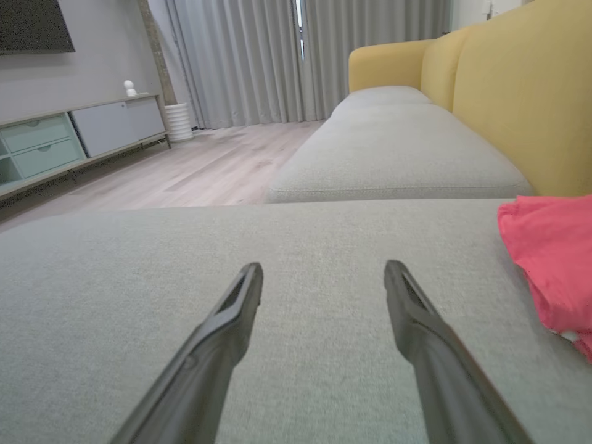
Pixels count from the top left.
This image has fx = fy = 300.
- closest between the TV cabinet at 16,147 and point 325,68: The TV cabinet at 16,147.
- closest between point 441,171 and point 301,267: Point 301,267.
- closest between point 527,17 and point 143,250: Point 143,250.
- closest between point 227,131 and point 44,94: Point 44,94.
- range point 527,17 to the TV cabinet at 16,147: 242cm.
